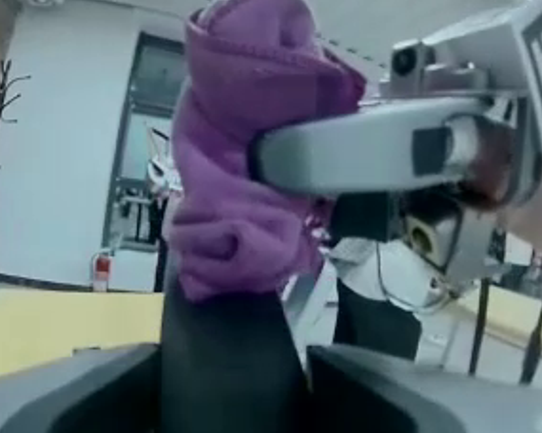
Tell me how far into the scene the surface at column 65, row 69 sits, measured from the camera. I need it in m. Format: JSON
Answer:
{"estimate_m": 1.94}
How far off is the surface at column 244, row 261 from whoever took this picture? I need it in m. Format: JSON
Answer:
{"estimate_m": 0.11}
Who is nearer to the camera, the surface at column 139, row 236 or the surface at column 202, row 242? Format: JSON
Answer:
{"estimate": "surface at column 202, row 242"}
Say which is nearer to the lens: the surface at column 250, row 37 or the surface at column 42, row 105. Format: JSON
Answer:
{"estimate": "surface at column 250, row 37"}
how far away is the surface at column 65, row 69 from the surface at column 113, row 6
I need it in m. Format: JSON
Answer:
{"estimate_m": 0.75}
